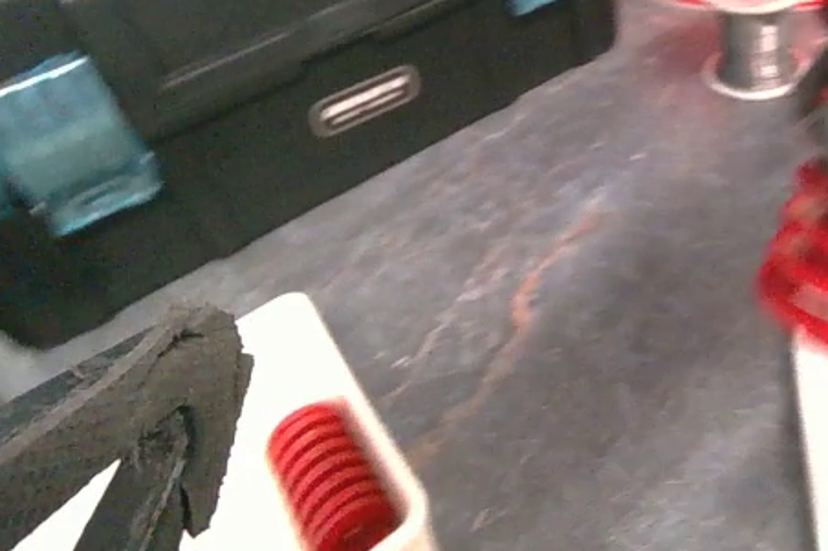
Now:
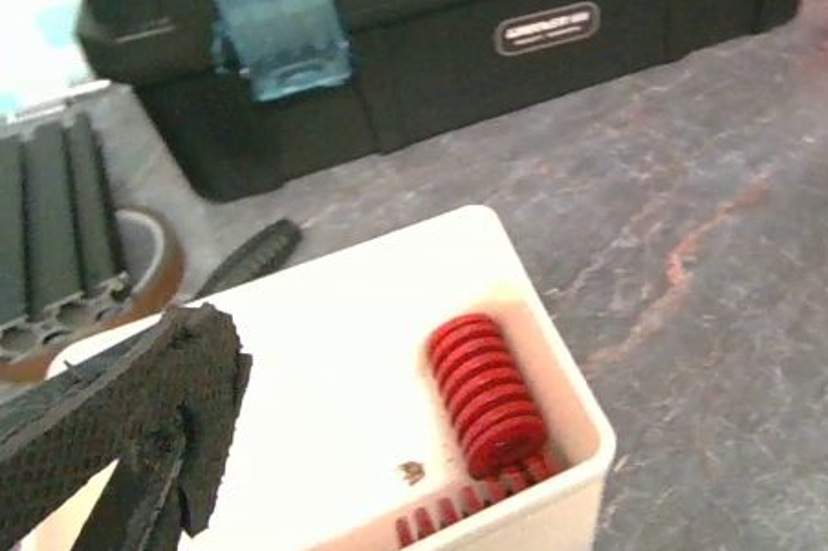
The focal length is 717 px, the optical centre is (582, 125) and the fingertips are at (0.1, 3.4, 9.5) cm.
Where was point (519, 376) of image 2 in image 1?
[357, 457]
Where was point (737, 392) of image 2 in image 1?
[587, 418]
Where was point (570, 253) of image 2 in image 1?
[417, 318]
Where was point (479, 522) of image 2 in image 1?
out of view
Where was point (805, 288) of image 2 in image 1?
[643, 301]
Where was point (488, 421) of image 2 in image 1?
[328, 511]
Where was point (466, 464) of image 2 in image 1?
out of view
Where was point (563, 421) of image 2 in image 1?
[394, 494]
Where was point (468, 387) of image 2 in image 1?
[306, 480]
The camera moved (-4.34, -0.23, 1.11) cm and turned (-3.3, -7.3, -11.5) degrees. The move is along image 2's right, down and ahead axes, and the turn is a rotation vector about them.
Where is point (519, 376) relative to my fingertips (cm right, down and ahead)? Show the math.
In image 1: (357, 457)
Lens distortion: small
Without the rotation = (357, 457) rotated by (3.3, 7.3, 11.5) degrees = (404, 358)
Shift in x = 404 - 519 = -115 px
Pixels from centre = 404 - 582 = -178 px
Depth = (focal length * move right - pixels from centre * move ahead) / shift = (717 * (-4.34) - (-178) * 1.11) / (-115) = (-3111.78 - (-197.58)) / (-115) = -2914.2 / (-115) = 25.3 cm
Right of the camera = (x - centre x) * depth / focal length = (519 - 582) * 25.3 / 717 = -2.2 cm
Down from the camera = (y - centre y) * depth / focal length = (376 - 125) * 25.3 / 717 = 8.9 cm
Offset = (right, down, depth) - fingertips = (-2.2, 8.9, 25.3) - (0.1, 3.4, 9.5) = (-2.3, 5.5, 15.8) cm
Between the fingers? no
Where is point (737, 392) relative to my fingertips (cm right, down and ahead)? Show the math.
In image 1: (587, 418)
Lens distortion: small
Without the rotation = (587, 418) rotated by (3.3, 7.3, 11.5) degrees = (624, 376)
Shift in x = 624 - 737 = -113 px
Pixels from centre = 624 - 582 = 42 px
Depth = (focal length * move right - pixels from centre * move ahead) / shift = (717 * (-4.34) - 42 * 1.11) / (-113) = (-3111.78 - 46.62) / (-113) = -3158.4 / (-113) = 28.0 cm
Right of the camera = (x - centre x) * depth / focal length = (737 - 582) * 28.0 / 717 = 6.1 cm
Down from the camera = (y - centre y) * depth / focal length = (392 - 125) * 28.0 / 717 = 10.4 cm
Offset = (right, down, depth) - fingertips = (6.1, 10.4, 28.0) - (0.1, 3.4, 9.5) = (6.0, 7.0, 18.5) cm
Between the fingers? no
